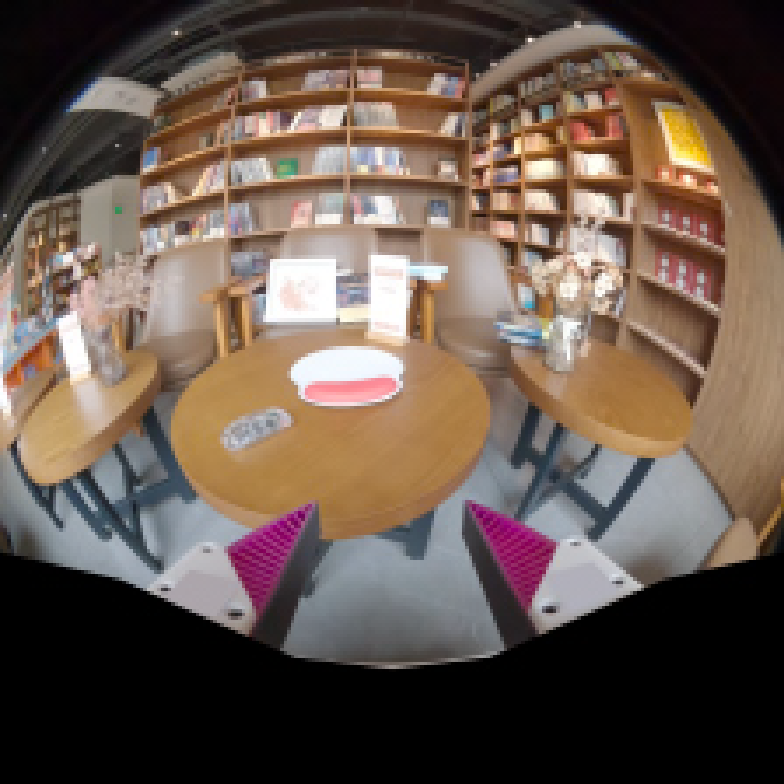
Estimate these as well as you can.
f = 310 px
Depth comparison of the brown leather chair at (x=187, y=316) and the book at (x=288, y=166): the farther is the book.
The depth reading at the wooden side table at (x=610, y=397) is 23 inches.
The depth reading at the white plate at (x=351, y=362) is 26 inches.
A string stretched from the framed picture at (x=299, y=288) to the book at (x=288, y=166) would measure 56 inches.
